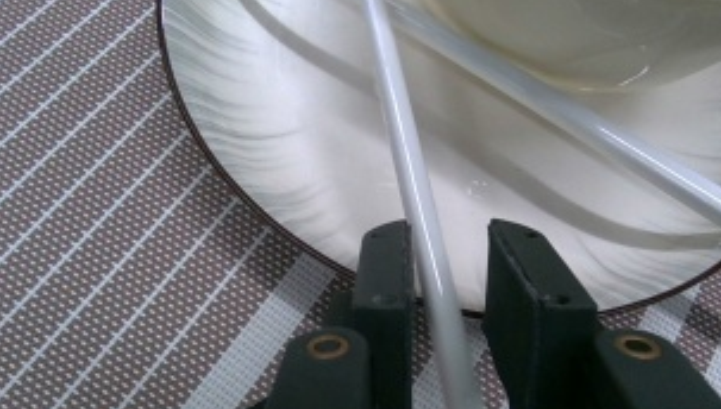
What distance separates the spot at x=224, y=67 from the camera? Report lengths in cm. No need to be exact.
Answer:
Approximately 15 centimeters.
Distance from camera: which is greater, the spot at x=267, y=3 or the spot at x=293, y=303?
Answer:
I'd go with the spot at x=267, y=3.
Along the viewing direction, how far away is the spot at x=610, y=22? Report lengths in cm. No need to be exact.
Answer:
The depth is 10 centimeters.
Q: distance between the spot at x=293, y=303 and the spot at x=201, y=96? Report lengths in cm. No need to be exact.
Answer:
I'd say 6 centimeters.
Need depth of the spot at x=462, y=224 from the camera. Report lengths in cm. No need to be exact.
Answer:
It's 14 centimeters away.
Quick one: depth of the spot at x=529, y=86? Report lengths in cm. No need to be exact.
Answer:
About 13 centimeters.
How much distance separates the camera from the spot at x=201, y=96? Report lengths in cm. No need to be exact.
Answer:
Depth: 13 centimeters.
